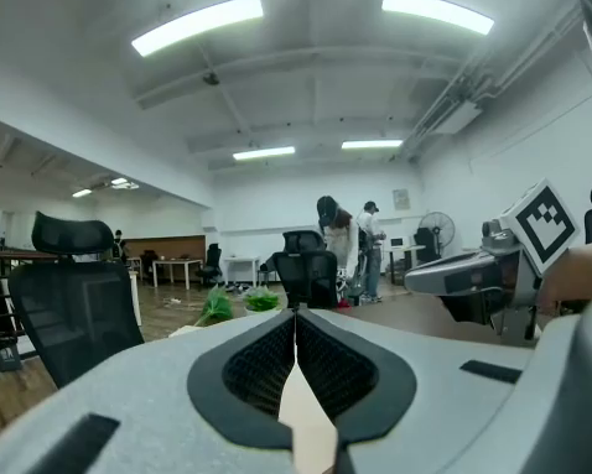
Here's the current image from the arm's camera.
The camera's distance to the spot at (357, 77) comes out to 2.20 meters.
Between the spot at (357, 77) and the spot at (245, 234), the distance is 4.05 meters.
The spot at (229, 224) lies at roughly 4.61 meters from the camera.
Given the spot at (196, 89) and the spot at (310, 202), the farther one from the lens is the spot at (310, 202).
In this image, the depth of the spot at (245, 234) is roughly 4.61 meters.
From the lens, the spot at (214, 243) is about 4.62 meters away.
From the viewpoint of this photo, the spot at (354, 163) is 4.40 meters away.
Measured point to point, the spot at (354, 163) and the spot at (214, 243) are 4.14 meters apart.
